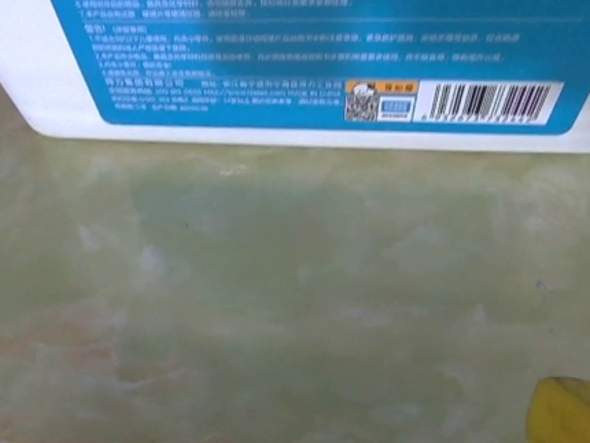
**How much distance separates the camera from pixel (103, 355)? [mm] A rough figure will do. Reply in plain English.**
175 mm from the camera.

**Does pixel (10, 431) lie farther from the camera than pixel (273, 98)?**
no

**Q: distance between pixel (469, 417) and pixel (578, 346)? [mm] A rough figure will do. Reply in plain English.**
About 43 mm.

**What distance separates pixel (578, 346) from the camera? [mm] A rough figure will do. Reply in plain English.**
The depth is 174 mm.

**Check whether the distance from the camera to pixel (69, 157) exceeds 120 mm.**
yes

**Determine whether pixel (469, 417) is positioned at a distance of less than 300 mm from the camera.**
yes

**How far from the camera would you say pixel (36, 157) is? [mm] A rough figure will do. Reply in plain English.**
234 mm or so.

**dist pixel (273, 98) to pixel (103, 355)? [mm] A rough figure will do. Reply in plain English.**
Close to 109 mm.

